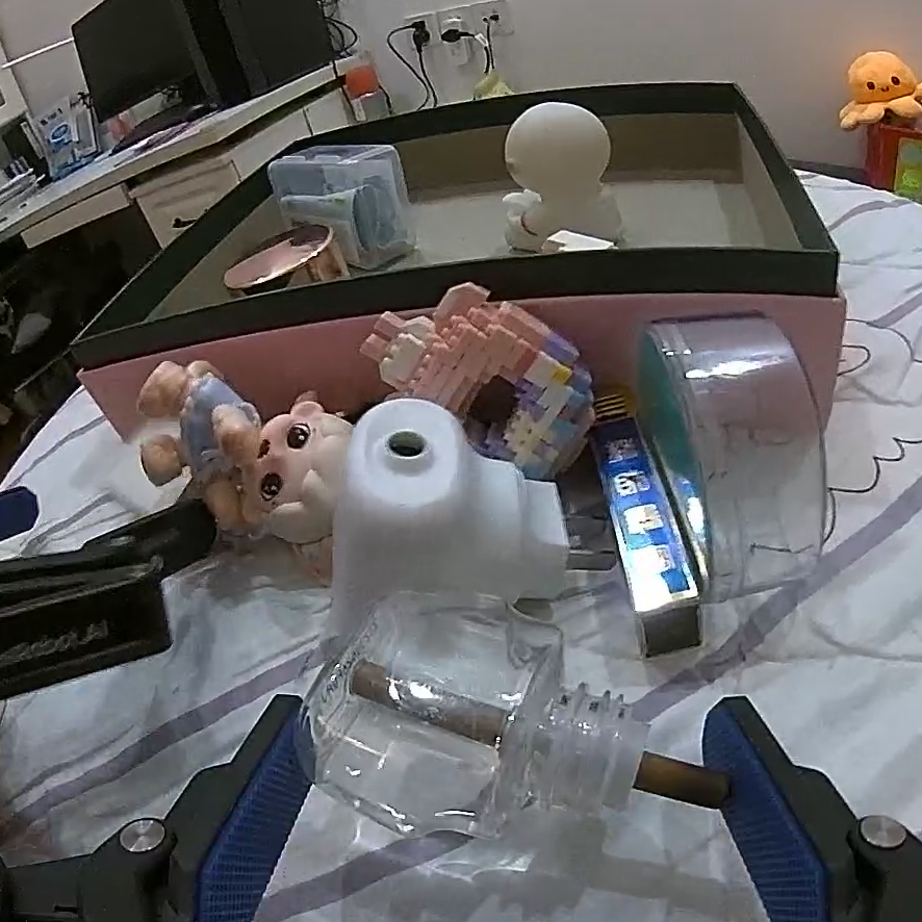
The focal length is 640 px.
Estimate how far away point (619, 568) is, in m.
0.163
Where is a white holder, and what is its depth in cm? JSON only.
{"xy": [429, 516], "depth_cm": 12.6}
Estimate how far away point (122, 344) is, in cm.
20.4
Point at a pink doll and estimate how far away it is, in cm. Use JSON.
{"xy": [290, 460], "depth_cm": 16.8}
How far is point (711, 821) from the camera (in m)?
0.117
